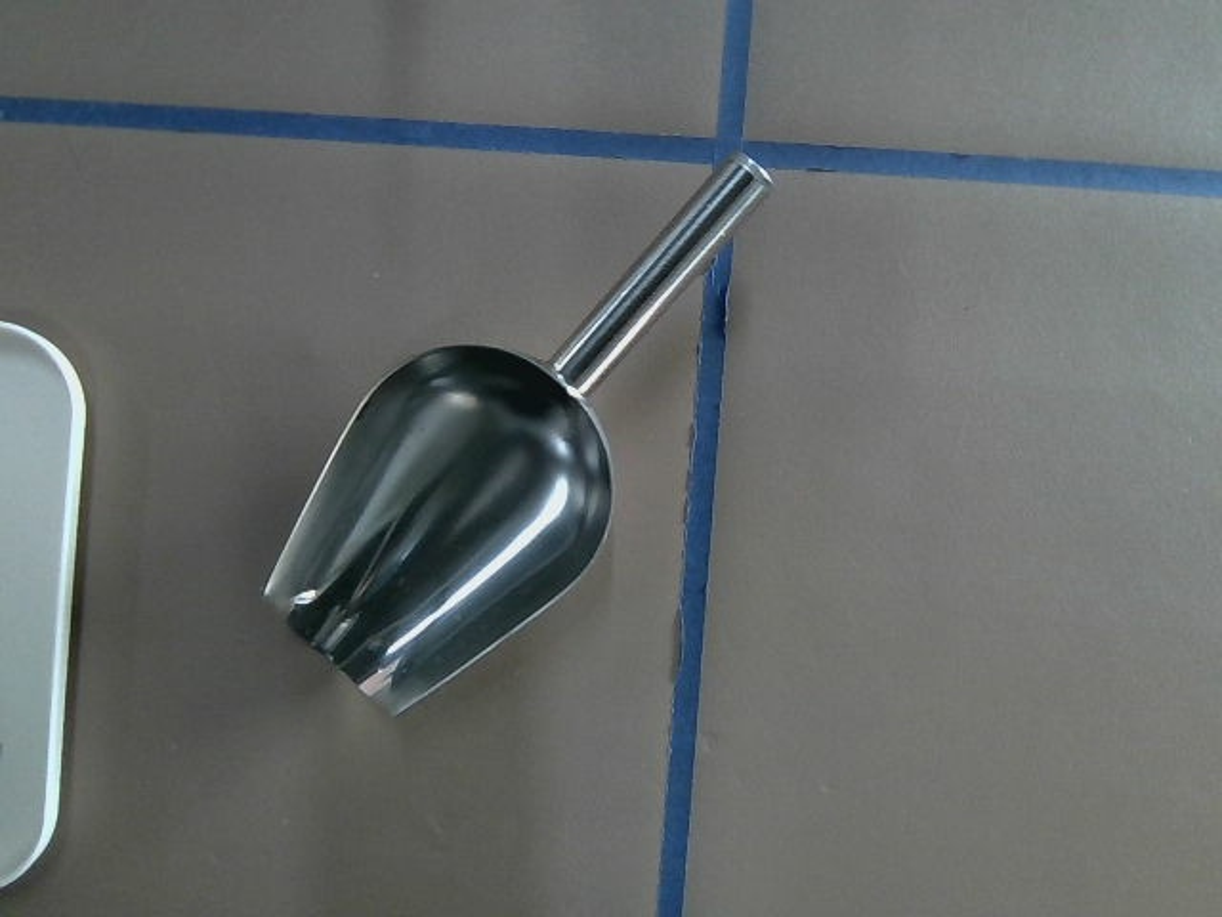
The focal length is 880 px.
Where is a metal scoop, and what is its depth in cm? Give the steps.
Pixel: (461, 516)
Edge pixels: (323, 655), (758, 164)
Apparent size = √((758 - 323)² + (655 - 164)²) = 656 px
Actual size ≈ 23.7 cm
Distance = focal length · actual size / apparent size = 880 · 23.7 / 656 = 31.8 cm
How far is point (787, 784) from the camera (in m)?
0.342
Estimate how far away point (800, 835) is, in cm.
34.3
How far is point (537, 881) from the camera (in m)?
0.346
